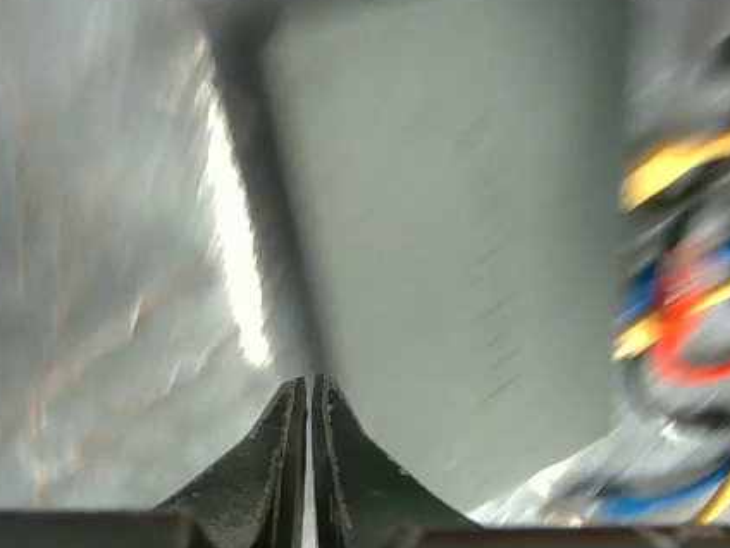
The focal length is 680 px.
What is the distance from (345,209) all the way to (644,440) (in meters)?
0.21

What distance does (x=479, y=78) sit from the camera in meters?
0.15

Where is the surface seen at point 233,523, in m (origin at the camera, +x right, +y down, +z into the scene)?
(-0.015, 0.028, 0.072)

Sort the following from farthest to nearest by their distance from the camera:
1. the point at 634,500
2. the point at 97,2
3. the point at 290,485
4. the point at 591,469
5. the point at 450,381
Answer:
the point at 634,500 > the point at 591,469 > the point at 450,381 > the point at 97,2 > the point at 290,485

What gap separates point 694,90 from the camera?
0.729 ft

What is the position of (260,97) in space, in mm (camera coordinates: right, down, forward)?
(-23, -39, 150)

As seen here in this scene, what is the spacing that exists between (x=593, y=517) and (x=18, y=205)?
27.8 centimetres

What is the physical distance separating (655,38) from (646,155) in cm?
3.7

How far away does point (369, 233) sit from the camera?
0.16 m

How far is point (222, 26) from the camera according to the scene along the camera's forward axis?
14.0cm

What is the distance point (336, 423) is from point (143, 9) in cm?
8.8

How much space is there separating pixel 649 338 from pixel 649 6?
0.13 m

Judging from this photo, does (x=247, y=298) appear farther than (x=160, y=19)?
Yes

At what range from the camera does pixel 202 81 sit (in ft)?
0.47

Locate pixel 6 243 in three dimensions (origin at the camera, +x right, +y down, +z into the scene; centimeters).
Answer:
(-7.4, -0.6, 13.5)

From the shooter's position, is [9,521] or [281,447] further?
[281,447]

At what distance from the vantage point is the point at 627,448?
298 millimetres

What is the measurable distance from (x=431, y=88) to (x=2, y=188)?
3.65 inches

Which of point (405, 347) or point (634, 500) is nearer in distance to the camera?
point (405, 347)

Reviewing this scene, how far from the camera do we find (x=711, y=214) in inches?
10.03

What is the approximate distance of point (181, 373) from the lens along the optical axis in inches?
6.65

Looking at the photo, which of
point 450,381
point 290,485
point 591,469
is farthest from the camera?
point 591,469

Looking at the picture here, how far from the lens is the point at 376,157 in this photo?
0.15 m
